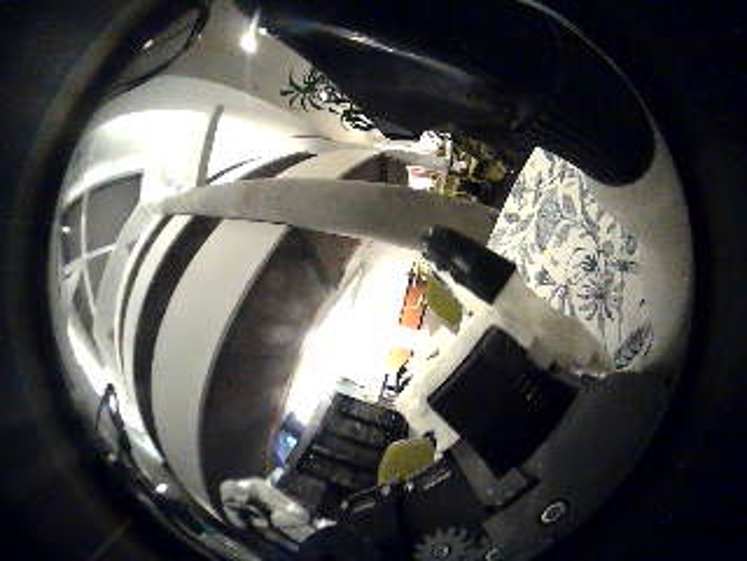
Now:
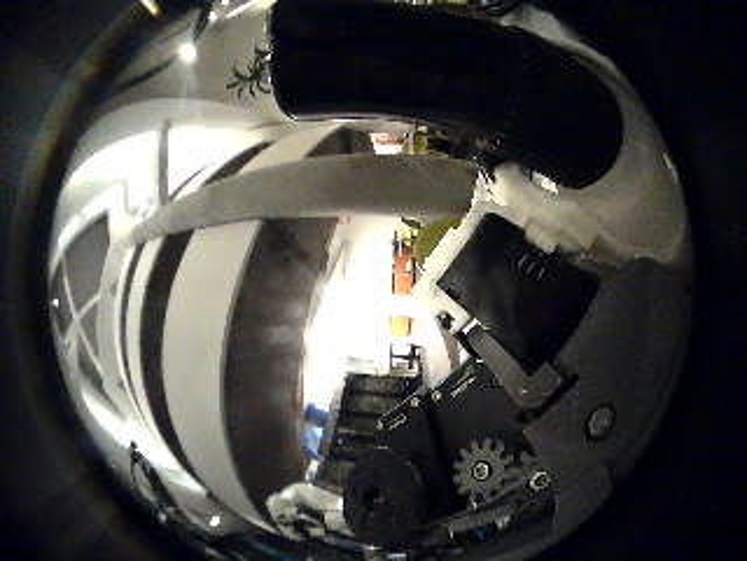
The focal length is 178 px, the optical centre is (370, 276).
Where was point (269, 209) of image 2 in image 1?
[298, 218]
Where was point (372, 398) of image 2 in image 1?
[354, 423]
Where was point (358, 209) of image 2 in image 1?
[381, 236]
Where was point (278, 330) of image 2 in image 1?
[279, 334]
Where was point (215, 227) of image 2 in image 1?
[244, 222]
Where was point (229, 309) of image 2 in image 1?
[237, 303]
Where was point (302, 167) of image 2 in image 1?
[337, 186]
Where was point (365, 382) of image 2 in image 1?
[351, 406]
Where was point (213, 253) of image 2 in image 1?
[236, 245]
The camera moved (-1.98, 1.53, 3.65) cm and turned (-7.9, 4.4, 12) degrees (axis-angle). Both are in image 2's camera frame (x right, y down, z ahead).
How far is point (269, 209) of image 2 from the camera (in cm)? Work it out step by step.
In image 1: (298, 218)
Lens distortion: too large to triangulate
Estimated depth ≈ 164.4 cm
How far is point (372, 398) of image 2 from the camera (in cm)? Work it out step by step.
In image 1: (354, 423)
Lens distortion: too large to triangulate
Estimated depth ≈ 346.6 cm
